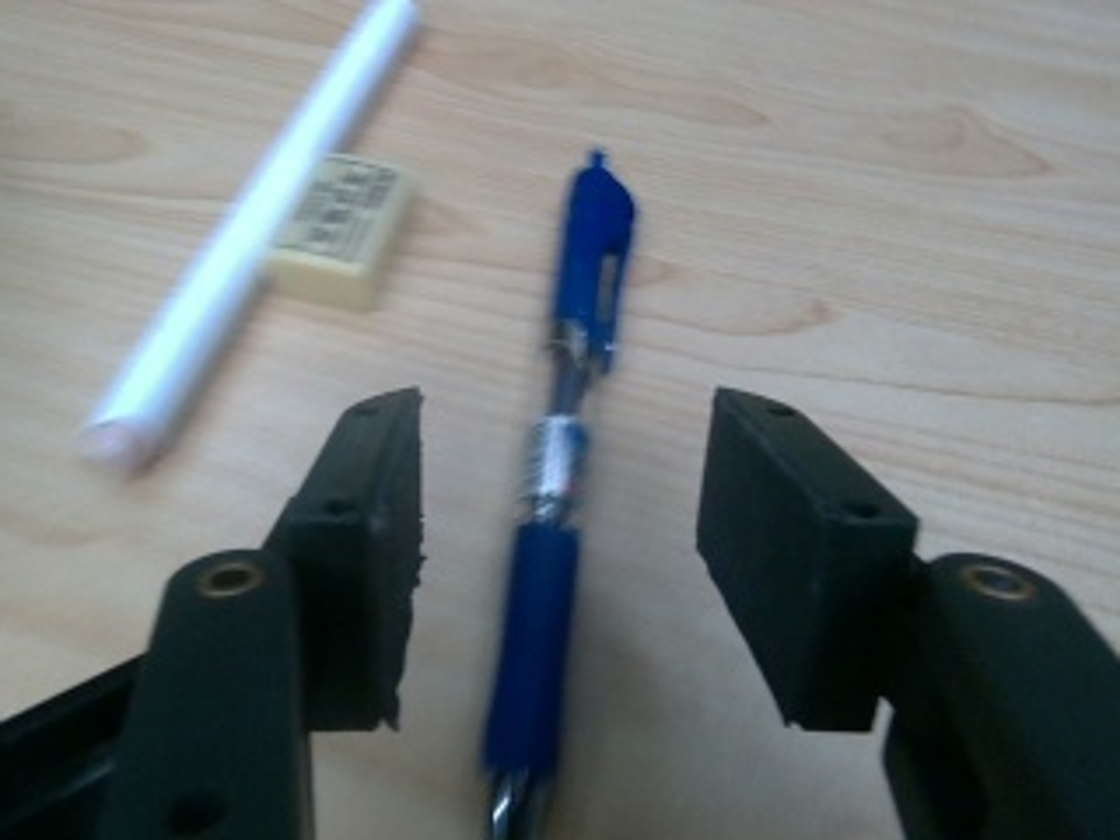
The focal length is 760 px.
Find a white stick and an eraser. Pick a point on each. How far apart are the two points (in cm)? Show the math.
White stick: pixel (138, 414), depth ≈ 13.6 cm
Eraser: pixel (337, 239), depth ≈ 15.4 cm
Offset across the image ≈ 4.8 cm
Depth offset = 15.4 - 13.6 = 1.8 cm
Total distance = √(offset across the image² + depth offset²) = √(4.8² + 1.8²) = 5.1 cm
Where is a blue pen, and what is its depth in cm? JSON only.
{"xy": [523, 726], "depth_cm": 11.3}
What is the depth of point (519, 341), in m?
0.16
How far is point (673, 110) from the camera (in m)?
0.19
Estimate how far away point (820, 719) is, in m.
0.08
